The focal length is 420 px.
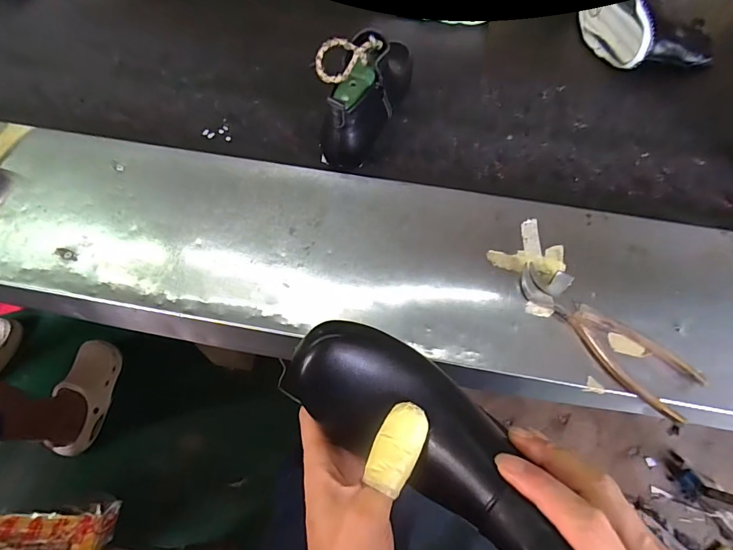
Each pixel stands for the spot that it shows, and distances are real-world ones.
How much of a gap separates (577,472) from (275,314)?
0.304 meters

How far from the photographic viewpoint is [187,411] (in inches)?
40.13

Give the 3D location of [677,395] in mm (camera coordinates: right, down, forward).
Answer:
(310, 120, 422)

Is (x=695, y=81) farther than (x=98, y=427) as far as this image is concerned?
No

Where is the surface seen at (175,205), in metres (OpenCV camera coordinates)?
(-0.233, -0.085, 0.518)

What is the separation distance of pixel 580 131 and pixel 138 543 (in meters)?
1.120

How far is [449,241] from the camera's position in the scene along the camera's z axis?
1.636 feet

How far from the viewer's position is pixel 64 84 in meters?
0.671

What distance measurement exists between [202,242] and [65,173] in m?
0.212

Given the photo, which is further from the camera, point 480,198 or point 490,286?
point 480,198

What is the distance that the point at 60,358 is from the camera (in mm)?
1255

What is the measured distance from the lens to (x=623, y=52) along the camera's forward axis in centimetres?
67.0

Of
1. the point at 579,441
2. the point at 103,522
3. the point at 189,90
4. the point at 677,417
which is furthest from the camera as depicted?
the point at 579,441

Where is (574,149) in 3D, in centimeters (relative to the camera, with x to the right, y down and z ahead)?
(30.1, -18.1, 61.2)

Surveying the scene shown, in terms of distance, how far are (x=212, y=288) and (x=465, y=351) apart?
277mm

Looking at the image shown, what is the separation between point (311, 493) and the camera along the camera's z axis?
28.7 cm

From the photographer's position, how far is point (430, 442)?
0.280m

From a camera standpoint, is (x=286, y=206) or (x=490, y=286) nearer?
(x=490, y=286)

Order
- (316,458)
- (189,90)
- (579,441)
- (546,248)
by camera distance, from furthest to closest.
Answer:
(579,441) > (189,90) > (546,248) > (316,458)

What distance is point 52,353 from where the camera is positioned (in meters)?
1.231

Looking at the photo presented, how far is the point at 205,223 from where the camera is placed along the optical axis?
508 millimetres

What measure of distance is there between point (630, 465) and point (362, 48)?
1006mm

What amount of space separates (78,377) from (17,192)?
0.652 metres
